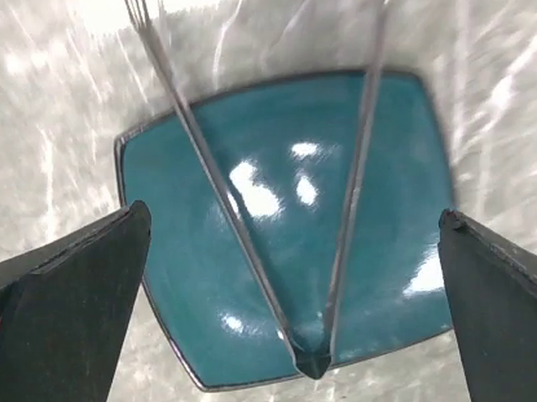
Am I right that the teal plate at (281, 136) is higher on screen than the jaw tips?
yes

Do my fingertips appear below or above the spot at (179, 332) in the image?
above

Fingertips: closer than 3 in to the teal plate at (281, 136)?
no

